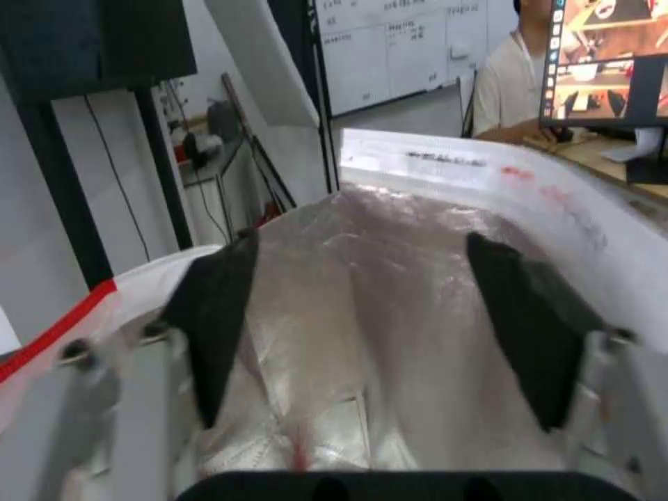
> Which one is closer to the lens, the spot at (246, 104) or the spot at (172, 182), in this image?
The spot at (172, 182) is in front.
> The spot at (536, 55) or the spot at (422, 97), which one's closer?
Closer: the spot at (536, 55)
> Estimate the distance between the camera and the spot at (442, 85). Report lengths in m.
2.63 metres from the camera.
